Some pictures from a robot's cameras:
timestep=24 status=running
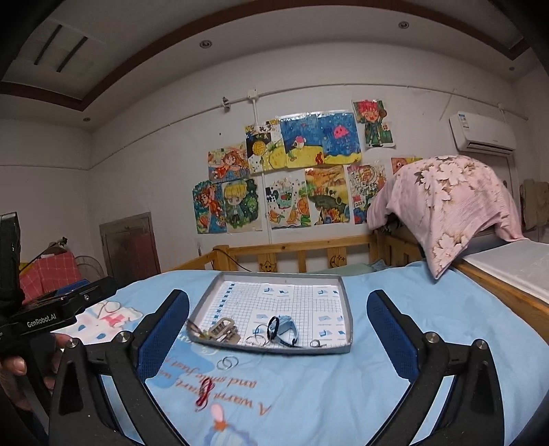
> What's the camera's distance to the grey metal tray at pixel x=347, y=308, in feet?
1.5ft.
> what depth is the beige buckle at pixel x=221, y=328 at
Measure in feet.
1.4ft.
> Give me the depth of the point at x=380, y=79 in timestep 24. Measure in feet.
3.7ft.
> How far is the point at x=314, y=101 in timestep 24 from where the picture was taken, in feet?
4.1ft.
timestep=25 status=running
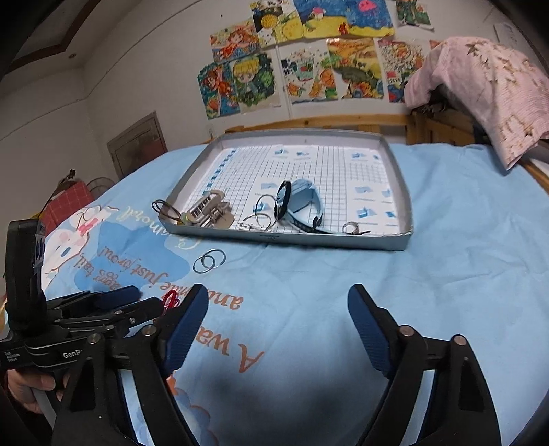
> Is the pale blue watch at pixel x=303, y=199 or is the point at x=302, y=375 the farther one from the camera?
The pale blue watch at pixel x=303, y=199.
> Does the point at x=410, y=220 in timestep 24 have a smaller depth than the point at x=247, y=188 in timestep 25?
No.
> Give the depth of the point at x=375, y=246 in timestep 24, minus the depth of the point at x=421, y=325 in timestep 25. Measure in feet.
3.6ft.
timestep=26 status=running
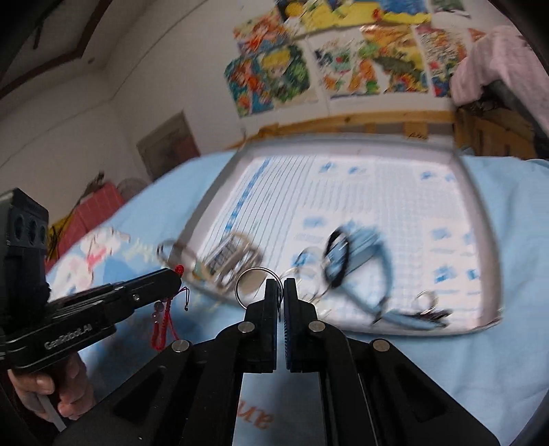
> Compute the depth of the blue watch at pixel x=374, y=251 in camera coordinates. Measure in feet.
0.6ft.
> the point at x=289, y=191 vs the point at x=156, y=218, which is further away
The point at x=156, y=218.
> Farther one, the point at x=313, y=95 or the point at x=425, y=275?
The point at x=313, y=95.
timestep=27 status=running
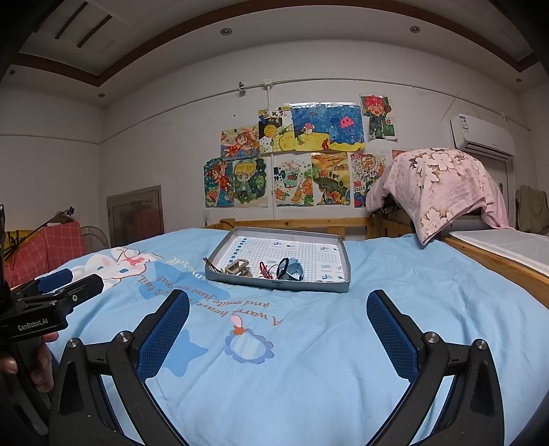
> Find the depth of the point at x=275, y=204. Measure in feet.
4.9ft.
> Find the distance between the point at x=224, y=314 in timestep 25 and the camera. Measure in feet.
0.6ft.
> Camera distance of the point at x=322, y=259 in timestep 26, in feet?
0.7ft.
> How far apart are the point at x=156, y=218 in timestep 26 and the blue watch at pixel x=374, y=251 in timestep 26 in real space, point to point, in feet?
1.1ft.
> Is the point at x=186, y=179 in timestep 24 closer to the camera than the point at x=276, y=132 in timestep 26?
No.
